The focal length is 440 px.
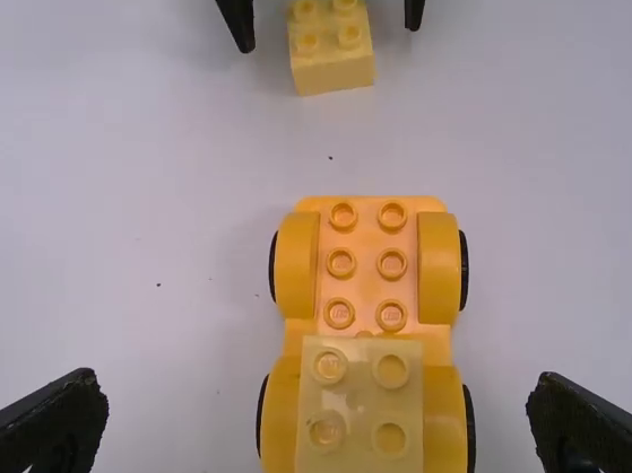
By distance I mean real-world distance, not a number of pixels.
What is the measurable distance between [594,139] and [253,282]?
0.139m

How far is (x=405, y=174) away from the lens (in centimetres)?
17.2

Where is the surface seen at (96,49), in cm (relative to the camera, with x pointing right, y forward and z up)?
(-10.9, 21.6, 9.3)

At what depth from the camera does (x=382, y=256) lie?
13.8 cm

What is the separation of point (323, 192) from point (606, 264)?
4.08 inches

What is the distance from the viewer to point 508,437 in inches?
5.53

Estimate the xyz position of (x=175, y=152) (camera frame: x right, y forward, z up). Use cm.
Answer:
(-6.1, 19.1, 3.6)

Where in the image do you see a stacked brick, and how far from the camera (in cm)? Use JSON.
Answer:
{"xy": [358, 452], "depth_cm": 10.9}

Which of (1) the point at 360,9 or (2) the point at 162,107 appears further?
(2) the point at 162,107

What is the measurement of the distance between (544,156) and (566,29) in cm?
6.0

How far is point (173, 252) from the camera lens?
6.97 inches

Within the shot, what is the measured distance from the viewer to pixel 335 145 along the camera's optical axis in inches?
7.11

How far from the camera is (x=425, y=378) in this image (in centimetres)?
12.3

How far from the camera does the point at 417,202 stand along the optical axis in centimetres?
14.6

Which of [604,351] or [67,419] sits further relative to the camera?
[604,351]

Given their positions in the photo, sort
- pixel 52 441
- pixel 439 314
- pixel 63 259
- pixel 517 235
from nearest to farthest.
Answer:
pixel 52 441 < pixel 439 314 < pixel 517 235 < pixel 63 259

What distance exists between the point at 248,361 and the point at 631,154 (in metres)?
0.160

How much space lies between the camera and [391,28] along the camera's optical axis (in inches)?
7.62
